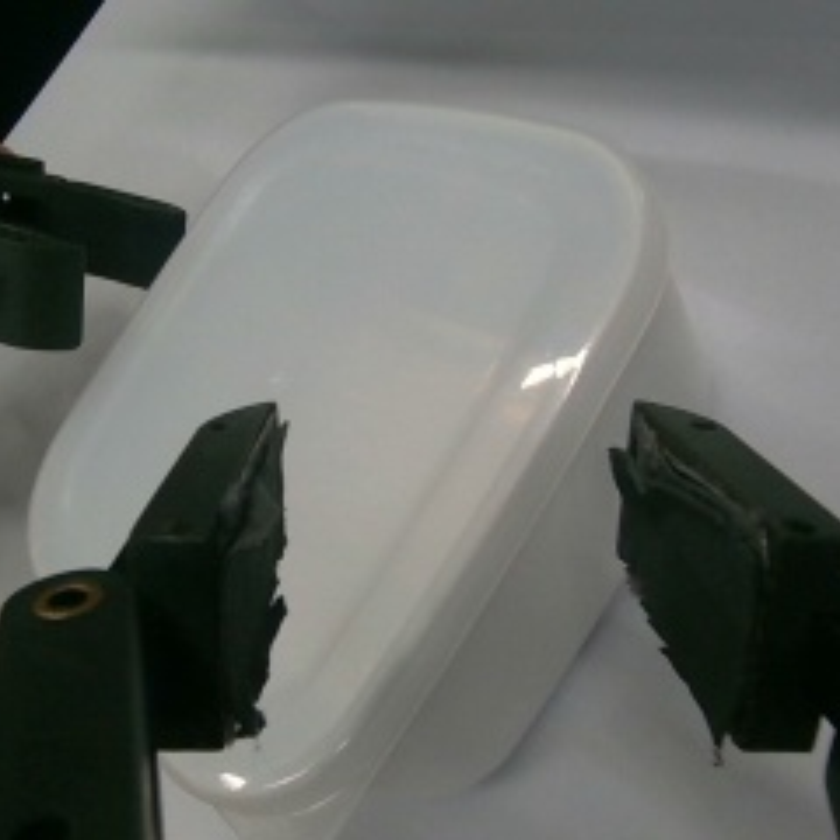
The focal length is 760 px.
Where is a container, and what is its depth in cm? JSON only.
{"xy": [386, 316], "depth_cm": 13.3}
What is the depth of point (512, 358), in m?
0.116
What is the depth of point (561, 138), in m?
0.126
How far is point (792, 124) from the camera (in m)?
0.176
